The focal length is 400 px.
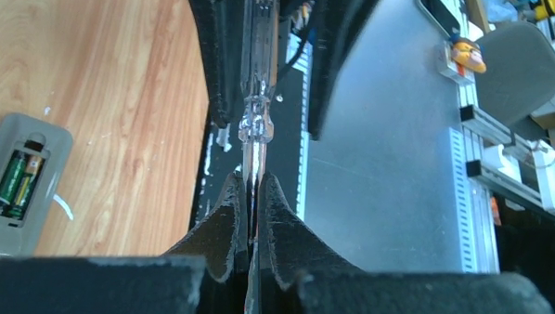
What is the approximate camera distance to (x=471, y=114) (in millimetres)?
759

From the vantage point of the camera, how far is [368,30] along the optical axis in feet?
2.057

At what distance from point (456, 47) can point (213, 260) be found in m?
0.781

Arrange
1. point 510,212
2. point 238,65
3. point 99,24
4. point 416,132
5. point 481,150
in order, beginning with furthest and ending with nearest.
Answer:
point 510,212, point 481,150, point 416,132, point 99,24, point 238,65

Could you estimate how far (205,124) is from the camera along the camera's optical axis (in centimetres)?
39.4

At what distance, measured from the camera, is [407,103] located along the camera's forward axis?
651 mm

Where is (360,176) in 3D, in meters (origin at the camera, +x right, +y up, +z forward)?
(0.107, -0.025, 0.529)

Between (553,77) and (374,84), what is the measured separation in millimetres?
1124

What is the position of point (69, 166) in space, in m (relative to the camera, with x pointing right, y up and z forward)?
(-0.162, -0.008, 0.304)

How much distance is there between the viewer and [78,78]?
1.057ft

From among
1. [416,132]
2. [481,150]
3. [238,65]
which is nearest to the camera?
[238,65]

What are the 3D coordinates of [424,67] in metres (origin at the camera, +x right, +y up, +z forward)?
(0.261, 0.160, 0.719)

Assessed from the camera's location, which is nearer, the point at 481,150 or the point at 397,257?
the point at 397,257

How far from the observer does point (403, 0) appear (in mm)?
728

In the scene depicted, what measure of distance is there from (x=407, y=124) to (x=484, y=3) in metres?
3.389

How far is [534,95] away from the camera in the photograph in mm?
1398

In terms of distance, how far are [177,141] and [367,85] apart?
325 mm

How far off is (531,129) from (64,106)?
12.885 feet

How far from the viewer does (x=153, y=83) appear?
0.366 m

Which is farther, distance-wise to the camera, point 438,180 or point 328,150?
point 438,180

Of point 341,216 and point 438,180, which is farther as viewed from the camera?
point 438,180

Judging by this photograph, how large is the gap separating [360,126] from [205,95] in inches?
9.52

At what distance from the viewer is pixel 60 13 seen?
1.059ft
